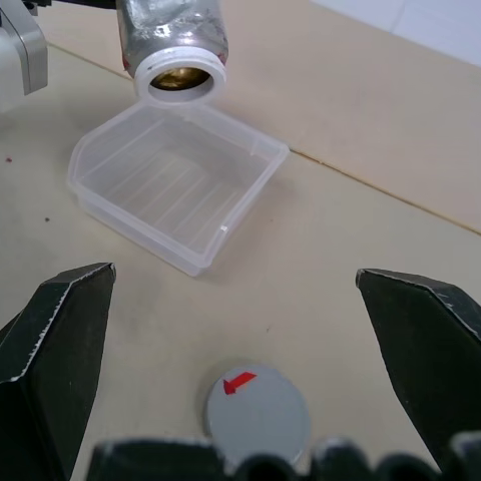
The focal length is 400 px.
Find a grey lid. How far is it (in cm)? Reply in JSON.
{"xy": [256, 415], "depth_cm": 17.8}
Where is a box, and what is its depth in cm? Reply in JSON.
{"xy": [176, 184], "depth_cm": 27.0}
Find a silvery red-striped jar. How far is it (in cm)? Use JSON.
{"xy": [172, 40], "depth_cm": 18.9}
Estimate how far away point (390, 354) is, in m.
0.088
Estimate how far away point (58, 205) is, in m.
0.236
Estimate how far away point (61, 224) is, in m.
0.227
